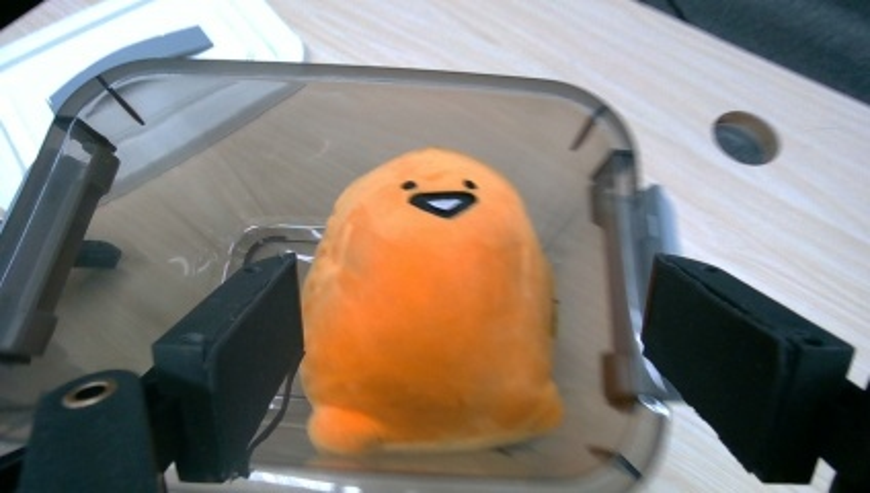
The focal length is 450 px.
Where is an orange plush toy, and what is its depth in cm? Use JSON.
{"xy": [427, 292], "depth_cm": 16.3}
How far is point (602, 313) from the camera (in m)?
0.171
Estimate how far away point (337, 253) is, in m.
0.179
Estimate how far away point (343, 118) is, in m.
0.216
